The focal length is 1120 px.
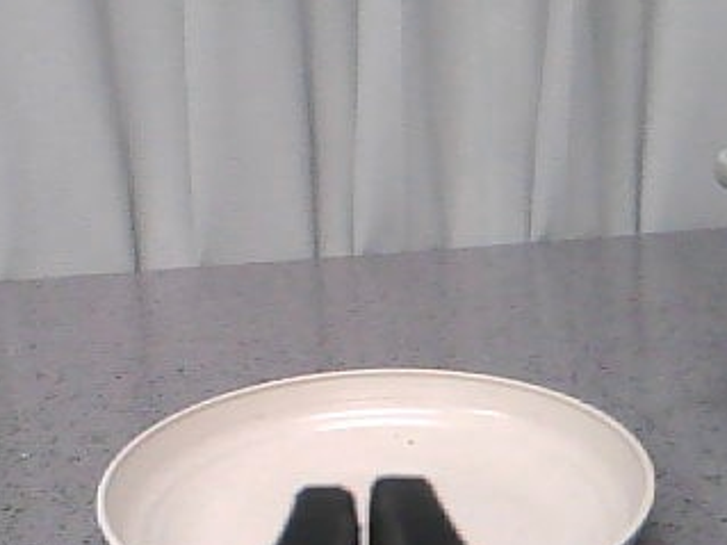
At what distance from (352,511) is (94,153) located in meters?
0.709

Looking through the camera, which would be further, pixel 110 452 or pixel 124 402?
pixel 124 402

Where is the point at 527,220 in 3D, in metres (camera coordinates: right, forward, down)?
(0.121, 0.839, -0.038)

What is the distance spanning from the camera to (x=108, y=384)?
0.589 m

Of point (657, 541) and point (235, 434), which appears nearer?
point (657, 541)

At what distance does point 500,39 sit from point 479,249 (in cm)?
15.0

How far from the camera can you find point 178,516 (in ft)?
1.358

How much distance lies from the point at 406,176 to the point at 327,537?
0.719 meters

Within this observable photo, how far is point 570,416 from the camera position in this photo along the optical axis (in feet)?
1.482

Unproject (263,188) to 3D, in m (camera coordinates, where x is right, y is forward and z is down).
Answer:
(-0.071, 0.807, -0.060)

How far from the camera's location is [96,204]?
79.6 cm

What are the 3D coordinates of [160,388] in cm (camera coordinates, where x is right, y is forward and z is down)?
(-10.3, 58.1, 6.0)

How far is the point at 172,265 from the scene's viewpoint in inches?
32.20

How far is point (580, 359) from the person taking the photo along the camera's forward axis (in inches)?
23.33

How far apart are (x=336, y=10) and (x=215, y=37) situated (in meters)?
0.088

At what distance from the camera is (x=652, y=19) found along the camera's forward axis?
32.01 inches

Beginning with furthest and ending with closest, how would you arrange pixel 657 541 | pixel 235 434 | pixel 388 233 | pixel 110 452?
pixel 388 233 → pixel 110 452 → pixel 235 434 → pixel 657 541

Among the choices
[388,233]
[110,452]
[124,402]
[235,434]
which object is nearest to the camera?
[235,434]

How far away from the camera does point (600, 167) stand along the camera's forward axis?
2.744ft

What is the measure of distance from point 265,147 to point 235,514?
419 millimetres

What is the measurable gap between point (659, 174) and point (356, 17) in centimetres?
25.2

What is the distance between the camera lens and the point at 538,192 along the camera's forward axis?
2.731 feet

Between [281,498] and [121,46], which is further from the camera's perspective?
[121,46]
